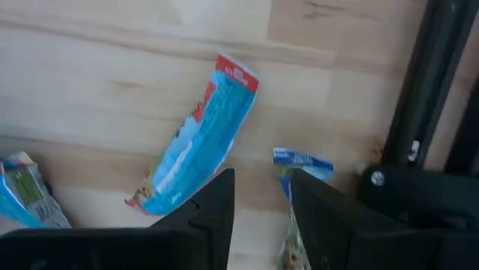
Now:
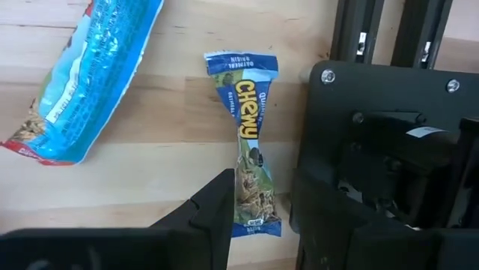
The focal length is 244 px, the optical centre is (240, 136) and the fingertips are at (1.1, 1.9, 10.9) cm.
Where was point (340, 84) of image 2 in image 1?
[389, 187]
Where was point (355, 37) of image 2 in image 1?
[408, 144]
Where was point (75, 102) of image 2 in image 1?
[177, 180]
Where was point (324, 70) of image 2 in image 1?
[374, 173]
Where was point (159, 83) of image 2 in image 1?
[234, 162]
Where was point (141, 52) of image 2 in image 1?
[231, 141]
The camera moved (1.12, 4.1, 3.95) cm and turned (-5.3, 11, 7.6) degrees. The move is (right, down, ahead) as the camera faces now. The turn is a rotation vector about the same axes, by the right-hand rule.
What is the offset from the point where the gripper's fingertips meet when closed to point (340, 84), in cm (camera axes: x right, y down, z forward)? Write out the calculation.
In image 1: (389, 187)
Lens distortion: small
Without the rotation = (389, 187) rotated by (5.3, -11, -7.6) degrees = (333, 145)
Parallax in y = 145 - 84 = 61 px
Pixels from centre = 145 - 136 = 9 px
Depth = (focal length * move down - pixels from centre * move ahead) / parallax = (244 * 4.1 - 9 * 3.95) / 61 = (1000.4 - 35.55) / 61 = 964.85 / 61 = 15.8 cm
Right of the camera = (x - centre x) * depth / focal length = (340 - 240) * 15.8 / 244 = 6.5 cm
Down from the camera = (y - centre y) * depth / focal length = (84 - 136) * 15.8 / 244 = -3.4 cm
From the fingertips = (right, down, depth) - fingertips = (6.5, -3.4, 15.8) - (1.1, 1.9, 10.9) = (5.4, -5.3, 4.9) cm
Between the fingers? no
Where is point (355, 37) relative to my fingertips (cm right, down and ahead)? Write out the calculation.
In image 1: (408, 144)
Lens distortion: small
Without the rotation = (408, 144) rotated by (5.3, -11, -7.6) degrees = (345, 105)
Parallax in y = 105 - 37 = 68 px
Pixels from centre = 105 - 136 = -31 px
Depth = (focal length * move down - pixels from centre * move ahead) / parallax = (244 * 4.1 - (-31) * 3.95) / 68 = (1000.4 - (-122.45)) / 68 = 1122.85 / 68 = 16.5 cm
Right of the camera = (x - centre x) * depth / focal length = (355 - 240) * 16.5 / 244 = 7.8 cm
Down from the camera = (y - centre y) * depth / focal length = (37 - 136) * 16.5 / 244 = -6.7 cm
From the fingertips = (right, down, depth) - fingertips = (7.8, -6.7, 16.5) - (1.1, 1.9, 10.9) = (6.7, -8.6, 5.6) cm
Between the fingers? no
